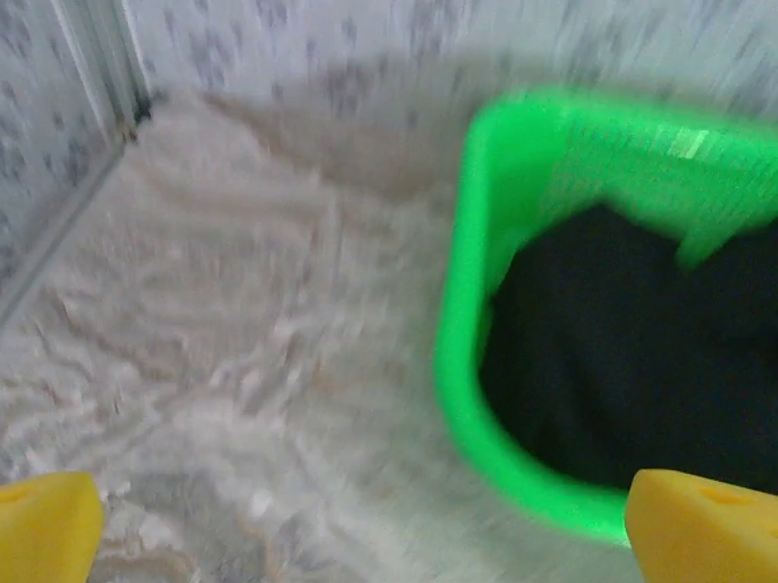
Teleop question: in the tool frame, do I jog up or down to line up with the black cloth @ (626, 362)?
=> down
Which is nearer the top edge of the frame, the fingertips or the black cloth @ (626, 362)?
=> The black cloth @ (626, 362).
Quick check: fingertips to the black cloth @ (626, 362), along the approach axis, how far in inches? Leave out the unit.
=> 5.6
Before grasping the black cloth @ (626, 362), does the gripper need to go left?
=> No.
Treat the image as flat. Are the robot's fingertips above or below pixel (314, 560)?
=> Above.
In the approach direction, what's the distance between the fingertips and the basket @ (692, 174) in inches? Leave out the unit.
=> 11.1
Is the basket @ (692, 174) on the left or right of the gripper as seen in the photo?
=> right
